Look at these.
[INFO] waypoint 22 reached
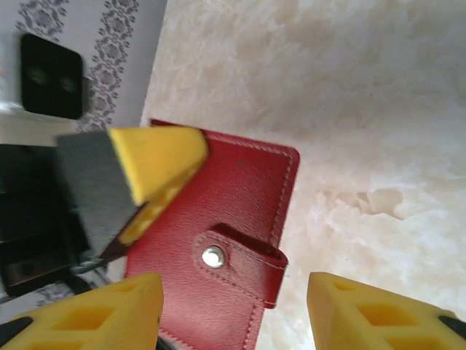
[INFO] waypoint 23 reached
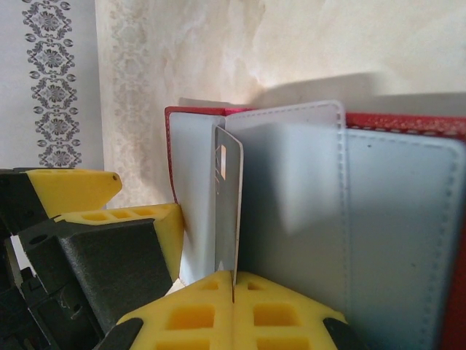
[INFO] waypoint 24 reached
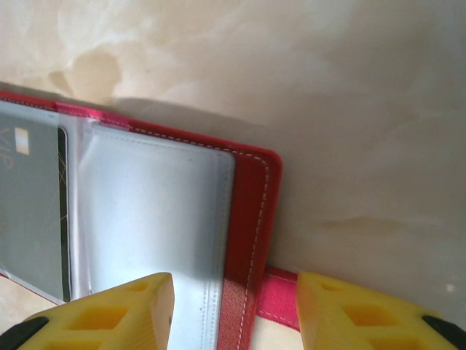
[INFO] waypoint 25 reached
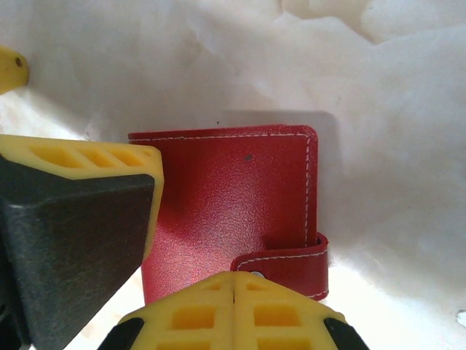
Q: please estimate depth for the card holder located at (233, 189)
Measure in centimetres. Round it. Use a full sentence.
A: From where the picture was taken, the card holder located at (233, 189) is about 10 cm away.
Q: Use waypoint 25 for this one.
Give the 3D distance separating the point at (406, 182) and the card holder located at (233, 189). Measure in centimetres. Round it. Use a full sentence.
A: From the point at (406, 182) to the card holder located at (233, 189) it is 6 cm.
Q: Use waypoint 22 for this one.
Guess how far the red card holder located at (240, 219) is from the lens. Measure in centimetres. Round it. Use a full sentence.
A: From the lens, the red card holder located at (240, 219) is about 12 cm away.
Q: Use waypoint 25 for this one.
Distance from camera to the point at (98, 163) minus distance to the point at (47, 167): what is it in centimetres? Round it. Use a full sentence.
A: The range offset of the point at (98, 163) beyond the point at (47, 167) is 2 cm.
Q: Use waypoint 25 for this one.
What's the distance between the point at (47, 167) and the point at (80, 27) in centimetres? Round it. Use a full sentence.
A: distance from the point at (47, 167) to the point at (80, 27) is roughly 10 cm
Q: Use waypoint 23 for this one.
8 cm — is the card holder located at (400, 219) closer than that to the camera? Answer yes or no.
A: Yes.
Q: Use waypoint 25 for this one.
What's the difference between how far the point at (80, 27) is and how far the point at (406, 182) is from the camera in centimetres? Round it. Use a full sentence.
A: The camera's distance to the point at (80, 27) is greater than its distance to the point at (406, 182) by 3 cm.
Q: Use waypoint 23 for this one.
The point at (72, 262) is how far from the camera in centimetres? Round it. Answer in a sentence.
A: The distance from the camera to the point at (72, 262) comes out to 11 cm.
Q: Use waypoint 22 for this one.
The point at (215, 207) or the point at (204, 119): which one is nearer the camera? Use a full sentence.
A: For the point at (215, 207) versus the point at (204, 119), closer to the camera is the point at (215, 207).
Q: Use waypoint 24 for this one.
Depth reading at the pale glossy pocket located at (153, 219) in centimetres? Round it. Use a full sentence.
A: The pale glossy pocket located at (153, 219) sits 11 cm from the camera.
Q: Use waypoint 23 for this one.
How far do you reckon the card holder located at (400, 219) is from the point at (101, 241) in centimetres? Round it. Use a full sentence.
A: The distance of the card holder located at (400, 219) from the point at (101, 241) is about 10 cm.
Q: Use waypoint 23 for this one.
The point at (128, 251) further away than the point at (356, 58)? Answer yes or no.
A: Yes.
